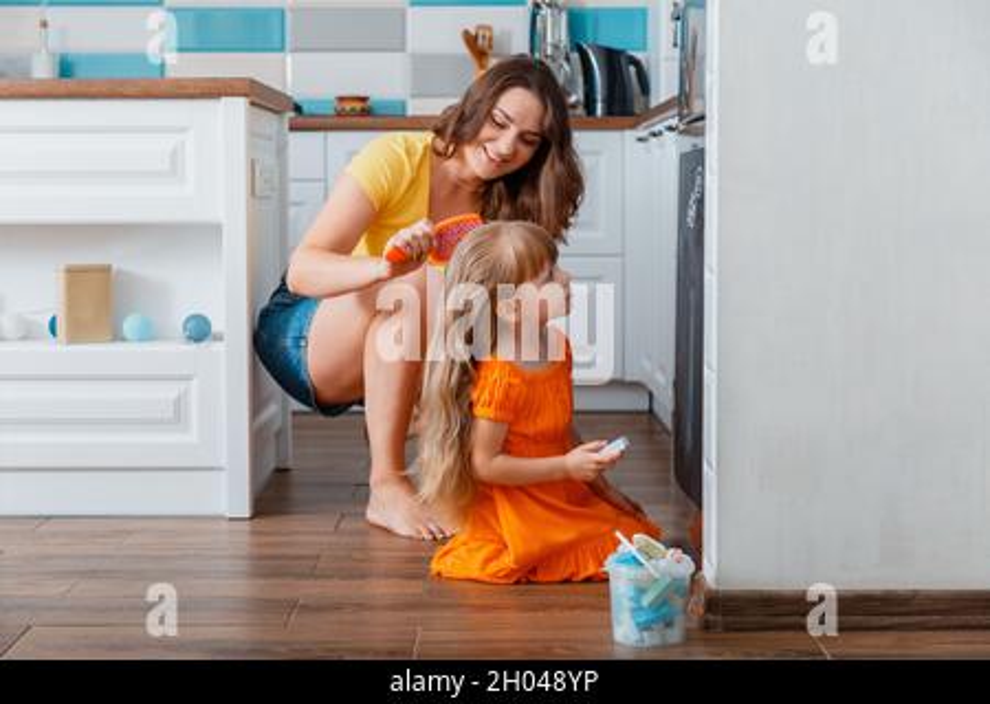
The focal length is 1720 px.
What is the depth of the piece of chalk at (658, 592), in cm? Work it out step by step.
Endpoints: (665, 575), (648, 606)
True size: about 4.5 cm
Apparent size = sqrt((665 - 648)^2 + (606 - 575)^2) = 35 px
Depth = focal length * true size / apparent size = 1720 * 4.5 / 35 = 221.1 cm
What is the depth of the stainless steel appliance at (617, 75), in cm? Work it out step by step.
Endpoints: (582, 79), (649, 79)
True size: about 19.1 cm
Apparent size = 649 - 582 = 67 px
Depth = focal length * true size / apparent size = 1720 * 19.1 / 67 = 490.3 cm
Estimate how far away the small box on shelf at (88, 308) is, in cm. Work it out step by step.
Endpoints: (85, 264), (85, 343)
True size: about 14.6 cm
Apparent size = 343 - 264 = 79 px
Depth = focal length * true size / apparent size = 1720 * 14.6 / 79 = 317.9 cm
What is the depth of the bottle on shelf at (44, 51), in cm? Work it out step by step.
Endpoints: (44, 16), (44, 79)
True size: about 18.5 cm
Apparent size = 79 - 16 = 63 px
Depth = focal length * true size / apparent size = 1720 * 18.5 / 63 = 505.1 cm
